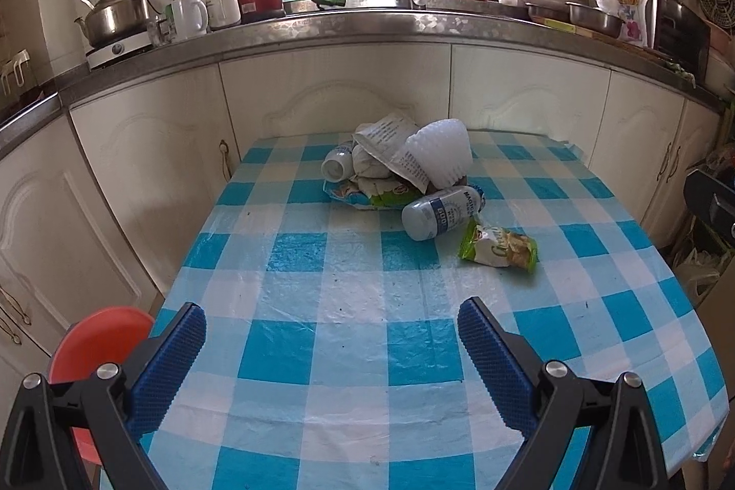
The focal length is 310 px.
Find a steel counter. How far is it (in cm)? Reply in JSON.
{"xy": [336, 29], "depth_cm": 42.6}
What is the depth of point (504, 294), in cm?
24.5
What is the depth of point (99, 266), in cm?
63.6
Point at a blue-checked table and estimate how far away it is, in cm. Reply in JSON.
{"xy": [336, 373], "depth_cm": 20.8}
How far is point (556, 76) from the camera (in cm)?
45.1
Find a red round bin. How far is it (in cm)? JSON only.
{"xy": [95, 352], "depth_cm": 34.5}
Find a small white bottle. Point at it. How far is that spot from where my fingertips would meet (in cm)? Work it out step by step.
Where the fingertips would meet: at (330, 297), depth: about 13.1 cm
Small white bottle: at (339, 168), depth: about 37.2 cm
Forward = object depth - fingertip depth = 37.2 - 13.1 = 24.1 cm
Right of the fingertips: about 1.0 cm
Down from the fingertips: about -9.1 cm
Distance = sqrt(forward^2 + right^2 + down^2) = sqrt(24.1^2 + 1.0^2 + (-9.1)^2) = 25.8 cm
